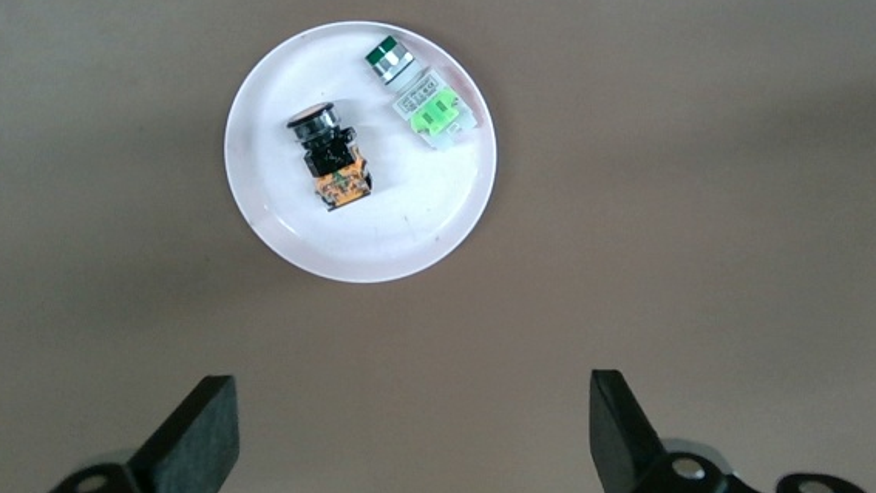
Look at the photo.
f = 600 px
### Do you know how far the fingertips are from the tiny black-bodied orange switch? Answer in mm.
roughly 251 millimetres

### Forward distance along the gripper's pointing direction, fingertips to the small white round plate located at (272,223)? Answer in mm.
roughly 266 millimetres

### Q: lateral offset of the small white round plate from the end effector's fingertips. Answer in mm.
left 121 millimetres

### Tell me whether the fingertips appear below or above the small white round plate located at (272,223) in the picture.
below

